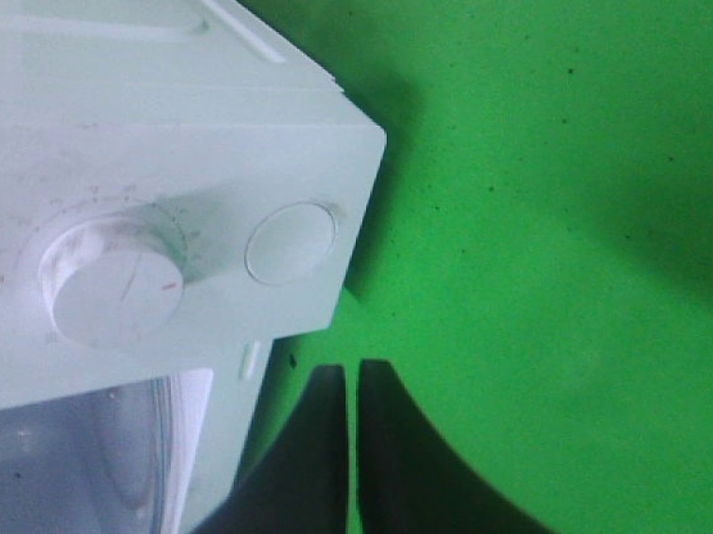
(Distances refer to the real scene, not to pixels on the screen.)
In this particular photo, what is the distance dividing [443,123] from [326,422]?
0.152 meters

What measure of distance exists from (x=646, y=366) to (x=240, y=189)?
0.400ft

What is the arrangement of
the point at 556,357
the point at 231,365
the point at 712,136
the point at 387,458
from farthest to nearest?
the point at 231,365
the point at 556,357
the point at 712,136
the point at 387,458

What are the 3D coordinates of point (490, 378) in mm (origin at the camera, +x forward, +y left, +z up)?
(211, -43, -36)

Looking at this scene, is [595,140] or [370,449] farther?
[595,140]

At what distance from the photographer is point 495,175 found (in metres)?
0.205

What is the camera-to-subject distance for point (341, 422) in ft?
0.317

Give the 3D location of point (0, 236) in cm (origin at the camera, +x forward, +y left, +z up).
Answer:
(16.8, 9.4, 0.8)

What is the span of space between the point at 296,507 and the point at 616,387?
0.127 m

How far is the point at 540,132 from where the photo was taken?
19.0cm

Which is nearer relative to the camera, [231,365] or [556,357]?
[556,357]

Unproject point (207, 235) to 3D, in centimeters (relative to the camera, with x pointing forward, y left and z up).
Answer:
(19.9, 4.7, 1.0)

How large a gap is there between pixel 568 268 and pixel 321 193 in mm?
79

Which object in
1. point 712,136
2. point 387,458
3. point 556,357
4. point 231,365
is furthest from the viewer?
point 231,365

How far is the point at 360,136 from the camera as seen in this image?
20.9 cm

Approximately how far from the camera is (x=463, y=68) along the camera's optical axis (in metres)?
0.215

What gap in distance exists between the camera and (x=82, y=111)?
0.166 m

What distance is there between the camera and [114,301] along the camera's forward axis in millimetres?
180

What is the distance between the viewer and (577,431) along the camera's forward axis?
18.6cm

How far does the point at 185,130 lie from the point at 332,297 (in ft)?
0.308

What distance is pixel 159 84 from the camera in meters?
0.191

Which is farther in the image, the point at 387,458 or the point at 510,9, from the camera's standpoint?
the point at 510,9

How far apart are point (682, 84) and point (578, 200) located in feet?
0.128
